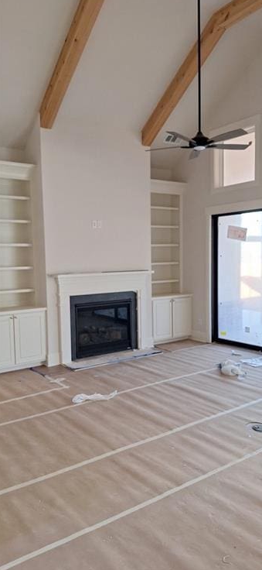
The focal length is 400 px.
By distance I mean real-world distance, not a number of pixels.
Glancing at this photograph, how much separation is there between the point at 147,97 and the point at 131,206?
1539 millimetres

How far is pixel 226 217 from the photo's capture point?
6.41 meters

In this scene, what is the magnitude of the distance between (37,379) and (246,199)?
152 inches

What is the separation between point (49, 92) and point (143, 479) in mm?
4456

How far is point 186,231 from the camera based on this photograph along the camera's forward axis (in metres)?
7.12

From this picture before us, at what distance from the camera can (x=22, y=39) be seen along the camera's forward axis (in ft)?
14.5

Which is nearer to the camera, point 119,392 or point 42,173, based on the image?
point 119,392

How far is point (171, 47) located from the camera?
5.26 meters

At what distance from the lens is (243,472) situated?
2.76 metres

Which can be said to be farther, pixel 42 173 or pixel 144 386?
pixel 42 173

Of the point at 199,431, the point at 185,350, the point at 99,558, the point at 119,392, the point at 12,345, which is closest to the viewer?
the point at 99,558

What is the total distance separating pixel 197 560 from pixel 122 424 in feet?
5.34

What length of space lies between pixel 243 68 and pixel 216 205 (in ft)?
6.48

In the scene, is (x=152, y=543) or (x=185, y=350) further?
(x=185, y=350)

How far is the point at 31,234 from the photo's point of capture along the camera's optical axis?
19.1ft

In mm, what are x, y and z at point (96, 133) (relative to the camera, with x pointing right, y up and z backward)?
(-487, 2165, -5809)

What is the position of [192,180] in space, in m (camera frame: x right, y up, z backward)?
(1.06, 1.79, -6.93)

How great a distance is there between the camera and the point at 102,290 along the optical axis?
232 inches

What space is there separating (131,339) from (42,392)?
2.13 metres

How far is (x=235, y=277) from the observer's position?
6.36 meters

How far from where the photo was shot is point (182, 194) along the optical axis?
7114mm

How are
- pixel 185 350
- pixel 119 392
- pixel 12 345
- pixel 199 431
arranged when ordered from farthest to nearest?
pixel 185 350
pixel 12 345
pixel 119 392
pixel 199 431

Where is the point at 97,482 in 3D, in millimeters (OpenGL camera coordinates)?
(-221, -1315, -2678)
